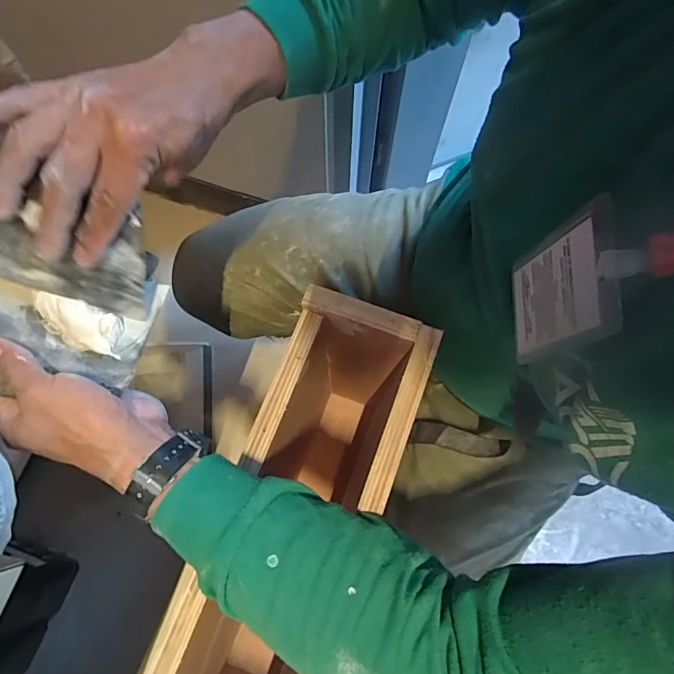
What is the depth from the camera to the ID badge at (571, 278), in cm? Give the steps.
Edge pixels: (609, 194), (520, 364)
Physical size parallel to the image plane: about 10.4 cm
Apparent size = sqrt((609 - 520)^2 + (364 - 194)^2) = 192 px
Focal length: about 460 px
Distance from the camera = focal length * physical size / apparent size = 460 * 10.4 / 192 = 24.9 cm
